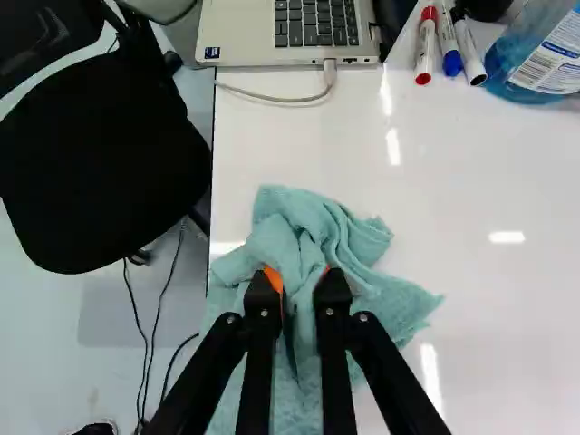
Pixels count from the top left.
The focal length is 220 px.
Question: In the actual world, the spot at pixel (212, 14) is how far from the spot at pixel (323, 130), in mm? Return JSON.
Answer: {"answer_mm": 210}

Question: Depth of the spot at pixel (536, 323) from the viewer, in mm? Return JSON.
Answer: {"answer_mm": 191}

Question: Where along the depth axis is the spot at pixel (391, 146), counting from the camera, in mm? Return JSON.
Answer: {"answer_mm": 235}

